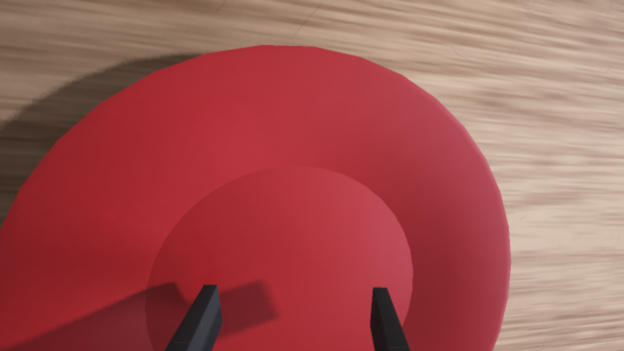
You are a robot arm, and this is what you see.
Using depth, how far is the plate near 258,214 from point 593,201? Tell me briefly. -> It's about 0.211m.
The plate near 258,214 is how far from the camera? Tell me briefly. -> It's 0.142m away.
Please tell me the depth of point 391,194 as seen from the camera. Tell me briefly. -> Somewhere near 0.154m.
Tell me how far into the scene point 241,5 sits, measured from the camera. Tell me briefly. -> It's about 0.130m away.
